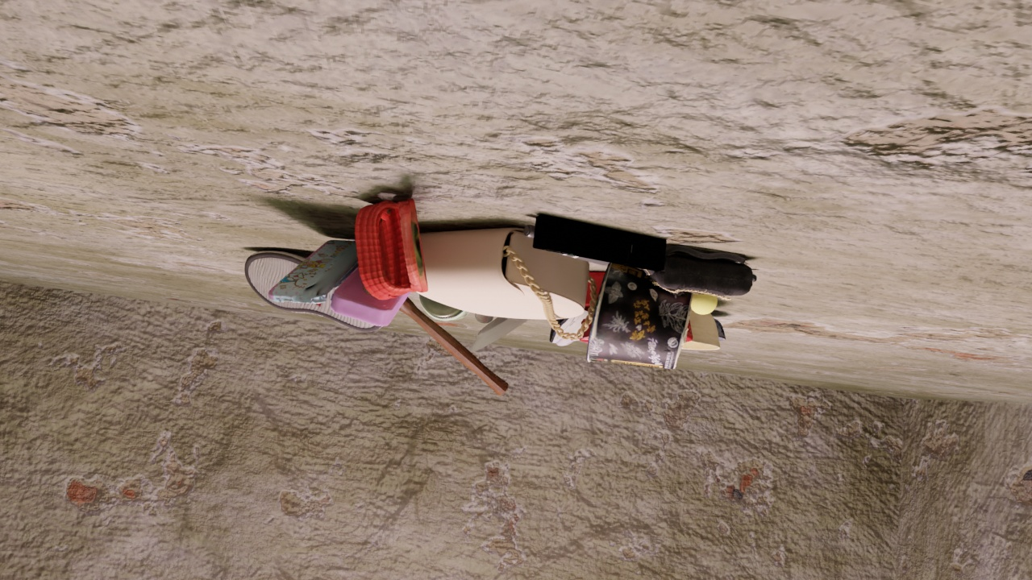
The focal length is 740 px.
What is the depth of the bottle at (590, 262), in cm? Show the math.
Edges: (524, 228), (604, 269)
Real size across the view: about 9.8 cm
Size in the image = sqrt((604 - 524)^2 + (269 - 228)^2) = 90 px
Depth = focal length * real size / size in the image = 740 * 9.8 / 90 = 80.6 cm
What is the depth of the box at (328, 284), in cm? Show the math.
Edges: (315, 249), (388, 325)
Real size across the view: about 13.3 cm
Size in the image = sqrt((388 - 315)^2 + (325 - 249)^2) = 105 px
Depth = focal length * real size / size in the image = 740 * 13.3 / 105 = 93.7 cm
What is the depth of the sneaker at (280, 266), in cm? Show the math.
Edges: (257, 293), (379, 327)
Real size across the view: about 21.3 cm
Size in the image = sqrt((379 - 257)^2 + (327 - 293)^2) = 127 px
Depth = focal length * real size / size in the image = 740 * 21.3 / 127 = 124.1 cm
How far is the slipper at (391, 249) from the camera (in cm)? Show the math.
Edges: (380, 201), (394, 298)
Real size across the view: about 10.5 cm
Size in the image = sqrt((394 - 380)^2 + (298 - 201)^2) = 98 px
Depth = focal length * real size / size in the image = 740 * 10.5 / 98 = 79.3 cm
